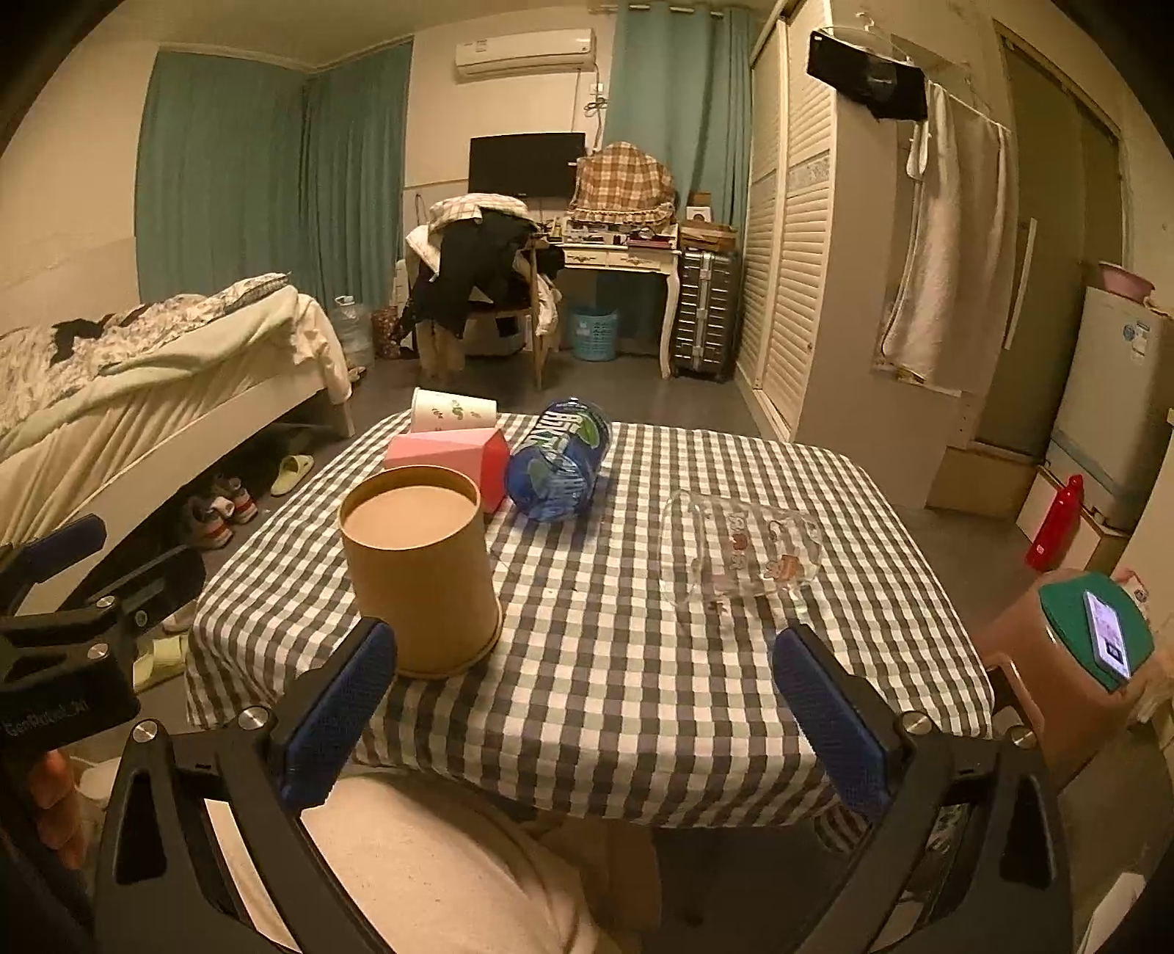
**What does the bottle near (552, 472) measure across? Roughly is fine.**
About 6 cm.

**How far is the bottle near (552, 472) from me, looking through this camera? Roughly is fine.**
About 32 cm.

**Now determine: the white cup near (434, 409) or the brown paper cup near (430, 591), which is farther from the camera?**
The white cup.

